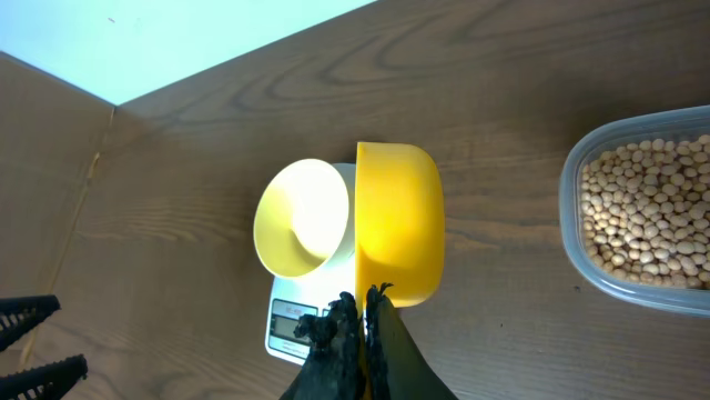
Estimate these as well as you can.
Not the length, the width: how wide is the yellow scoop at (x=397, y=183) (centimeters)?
2.9 cm.

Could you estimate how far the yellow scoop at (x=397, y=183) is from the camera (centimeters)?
11.4 cm.

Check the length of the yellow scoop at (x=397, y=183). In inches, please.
2.1 in.

